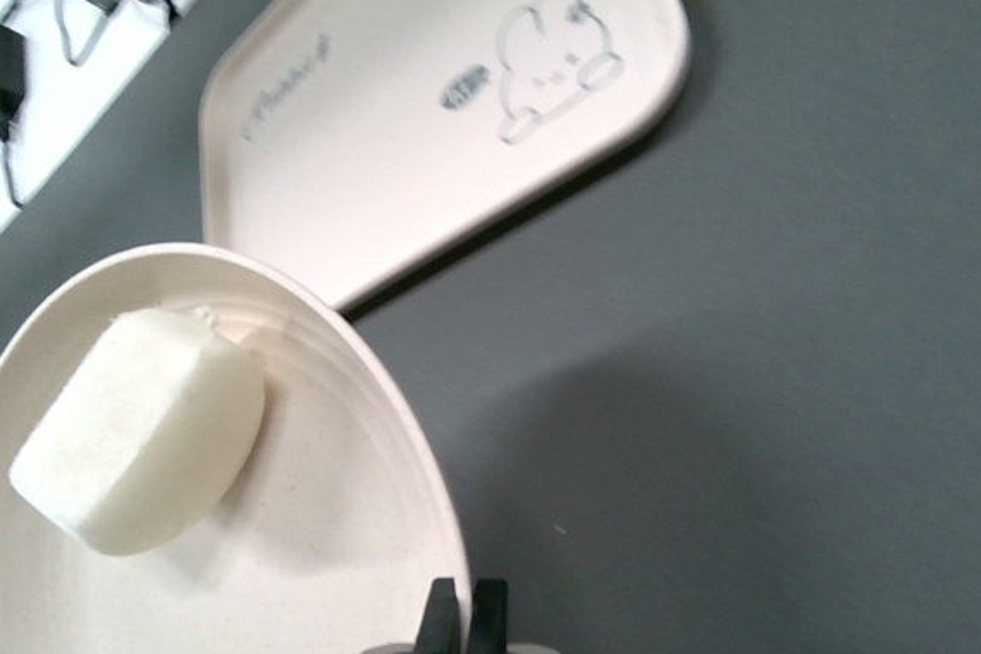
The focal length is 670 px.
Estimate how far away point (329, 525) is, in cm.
18.6
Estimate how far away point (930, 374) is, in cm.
18.8
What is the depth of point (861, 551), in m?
0.192
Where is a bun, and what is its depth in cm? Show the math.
Location: (143, 436)
Opposite edges: (75, 537), (220, 334)
Apparent size = sqrt((220 - 75)^2 + (537 - 334)^2) = 249 px
Physical size: about 6.3 cm
Distance from the camera = focal length * physical size / apparent size = 670 * 6.3 / 249 = 17.0 cm
